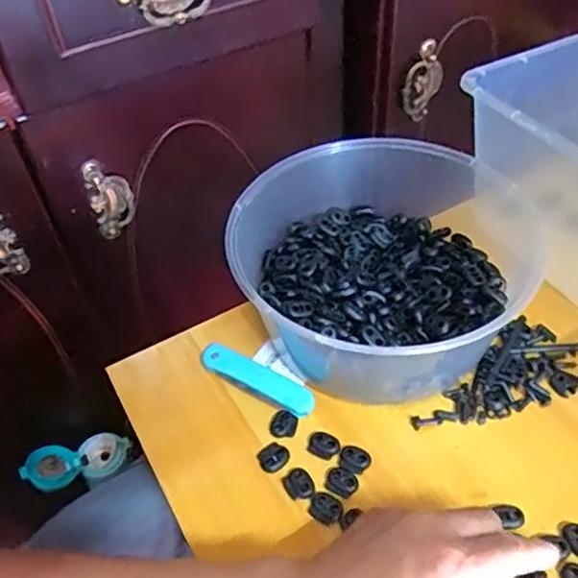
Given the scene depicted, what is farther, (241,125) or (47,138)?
(241,125)

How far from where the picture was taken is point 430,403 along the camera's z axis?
0.460 m

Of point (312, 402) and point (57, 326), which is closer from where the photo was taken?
point (312, 402)

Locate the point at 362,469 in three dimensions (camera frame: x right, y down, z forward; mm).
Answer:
(51, 125, 425)

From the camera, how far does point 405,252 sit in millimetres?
541

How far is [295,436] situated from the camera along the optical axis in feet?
1.461

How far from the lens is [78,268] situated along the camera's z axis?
0.663m

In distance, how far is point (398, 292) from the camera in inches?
19.04

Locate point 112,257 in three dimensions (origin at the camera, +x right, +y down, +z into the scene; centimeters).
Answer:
(-19.2, -3.4, 67.3)

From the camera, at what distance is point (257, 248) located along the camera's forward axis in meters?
0.506

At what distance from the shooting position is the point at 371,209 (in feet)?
1.861

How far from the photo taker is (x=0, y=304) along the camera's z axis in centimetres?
65.5

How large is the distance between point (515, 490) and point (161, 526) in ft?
0.796

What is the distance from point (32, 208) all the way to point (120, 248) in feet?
0.367

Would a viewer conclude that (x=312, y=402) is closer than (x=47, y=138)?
Yes

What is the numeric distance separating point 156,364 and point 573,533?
0.319m

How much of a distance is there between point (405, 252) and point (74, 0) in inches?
13.07

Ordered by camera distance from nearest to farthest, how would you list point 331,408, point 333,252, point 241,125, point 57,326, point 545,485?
1. point 545,485
2. point 331,408
3. point 333,252
4. point 241,125
5. point 57,326

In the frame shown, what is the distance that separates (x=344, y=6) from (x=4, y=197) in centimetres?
36.7

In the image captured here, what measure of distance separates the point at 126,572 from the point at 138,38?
40.2 centimetres

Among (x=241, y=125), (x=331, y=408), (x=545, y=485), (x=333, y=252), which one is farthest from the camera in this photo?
(x=241, y=125)

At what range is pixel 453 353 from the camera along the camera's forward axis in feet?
1.436

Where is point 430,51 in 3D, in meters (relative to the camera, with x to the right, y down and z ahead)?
(0.146, -0.244, 0.634)
